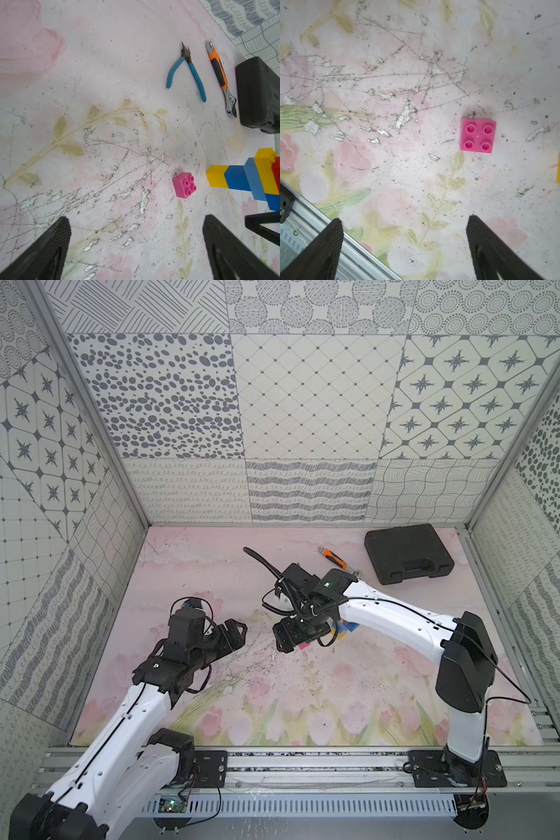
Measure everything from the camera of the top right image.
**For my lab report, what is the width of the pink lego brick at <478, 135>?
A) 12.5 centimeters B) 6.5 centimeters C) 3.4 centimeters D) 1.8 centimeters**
C

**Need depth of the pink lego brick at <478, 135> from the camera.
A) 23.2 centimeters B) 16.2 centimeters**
B

